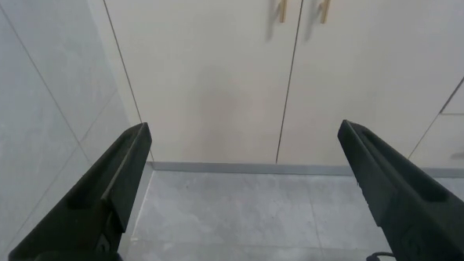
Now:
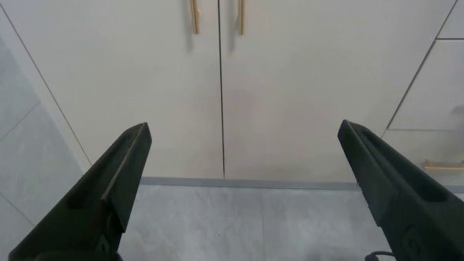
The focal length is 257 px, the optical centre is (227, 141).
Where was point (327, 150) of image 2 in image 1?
[381, 132]
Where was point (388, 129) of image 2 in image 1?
[441, 114]
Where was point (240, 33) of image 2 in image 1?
[322, 21]
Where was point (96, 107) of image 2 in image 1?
[173, 93]
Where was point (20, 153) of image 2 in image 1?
[106, 135]
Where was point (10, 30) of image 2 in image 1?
[110, 21]
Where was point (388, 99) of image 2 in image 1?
[446, 83]
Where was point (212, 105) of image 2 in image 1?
[283, 90]
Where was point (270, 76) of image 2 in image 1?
[341, 62]
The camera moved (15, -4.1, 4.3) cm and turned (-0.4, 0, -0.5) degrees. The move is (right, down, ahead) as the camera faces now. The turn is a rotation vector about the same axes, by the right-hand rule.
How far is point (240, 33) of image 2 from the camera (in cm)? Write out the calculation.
Match in image 1: (322, 21)
Lens distortion: small
With the camera's turn undone = (322, 21) rotated by (0.4, 0, 0.5) degrees = (323, 20)
Disparity in x = 323 − 240 = 83 px
Pixels from centre = 323 − 227 = 96 px
Depth = (focal length × move right − pixels from centre × move ahead) / disparity = (257 × 15 − 96 × 4.3) / 83 = (3855 − 412.8) / 83 = 3442.2 / 83 = 41.5 cm
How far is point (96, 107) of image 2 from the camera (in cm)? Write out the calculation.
Match in image 1: (173, 93)
Lens distortion: small
With the camera's turn undone = (173, 93) rotated by (0.4, 0, 0.5) degrees = (173, 91)
Disparity in x = 173 − 96 = 77 px
Pixels from centre = 173 − 227 = -54 px
Depth = (focal length × move right − pixels from centre × move ahead) / disparity = (257 × 15 − (-54) × 4.3) / 77 = (3855 − (-232.2)) / 77 = 4087.2 / 77 = 53.1 cm
